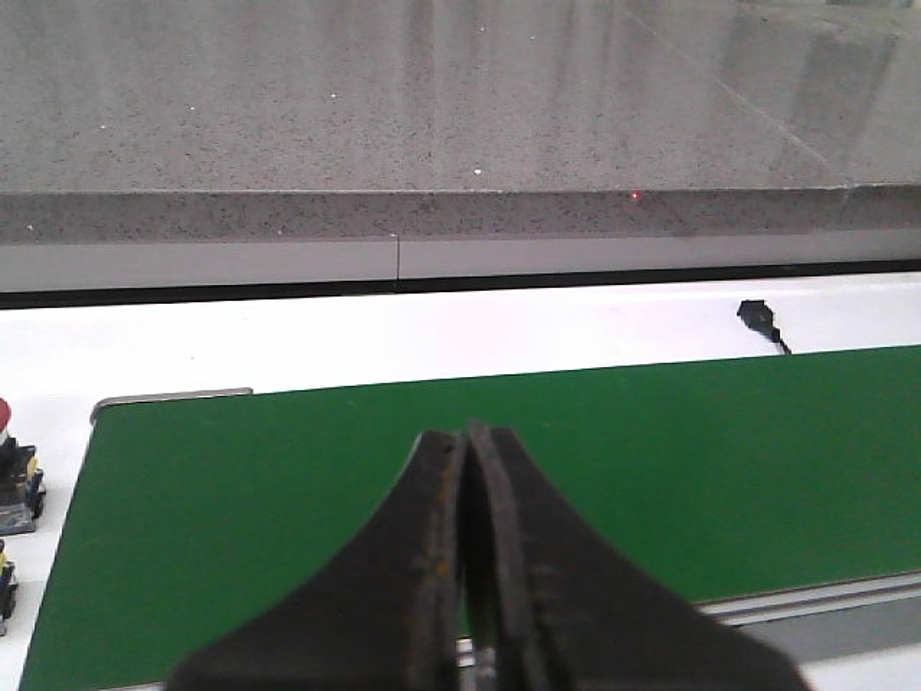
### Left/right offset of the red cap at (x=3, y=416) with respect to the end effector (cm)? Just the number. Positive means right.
-22.4

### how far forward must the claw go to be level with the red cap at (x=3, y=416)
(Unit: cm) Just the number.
22.1

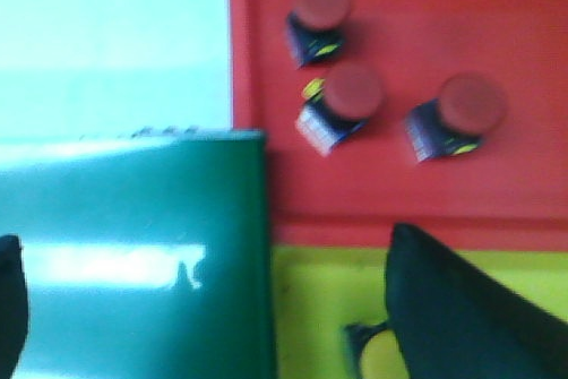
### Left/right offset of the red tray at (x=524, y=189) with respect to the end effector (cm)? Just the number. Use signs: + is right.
21.6

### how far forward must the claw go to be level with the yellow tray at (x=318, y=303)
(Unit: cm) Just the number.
20.0

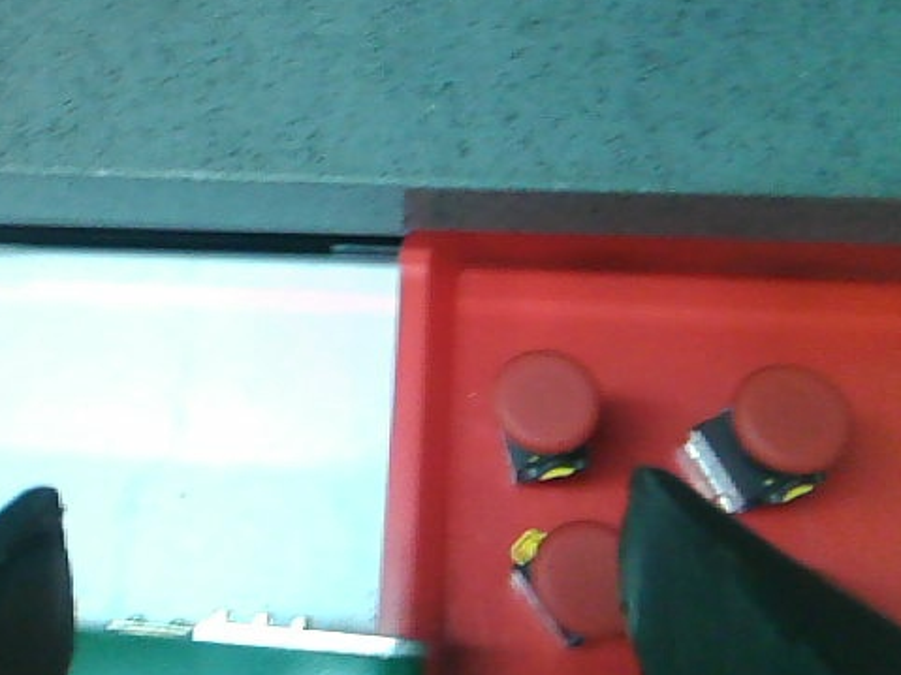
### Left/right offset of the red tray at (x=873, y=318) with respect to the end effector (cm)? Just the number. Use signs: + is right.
22.3

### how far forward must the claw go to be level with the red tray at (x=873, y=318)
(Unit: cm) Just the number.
26.1

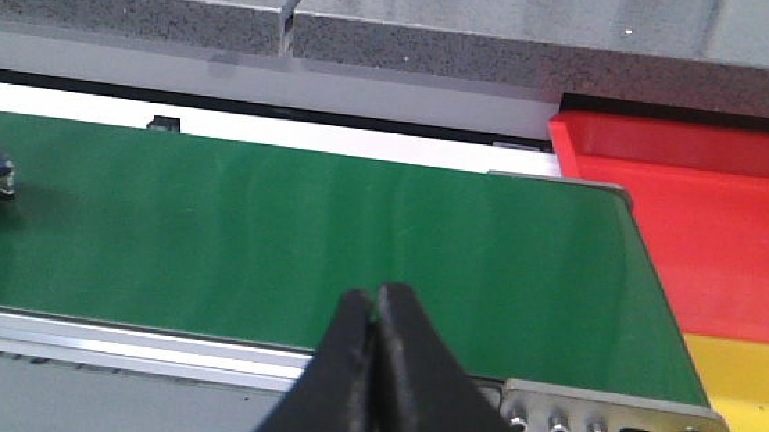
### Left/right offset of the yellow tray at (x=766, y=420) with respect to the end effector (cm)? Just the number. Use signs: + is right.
18.3

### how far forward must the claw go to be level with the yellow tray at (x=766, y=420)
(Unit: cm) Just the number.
15.6

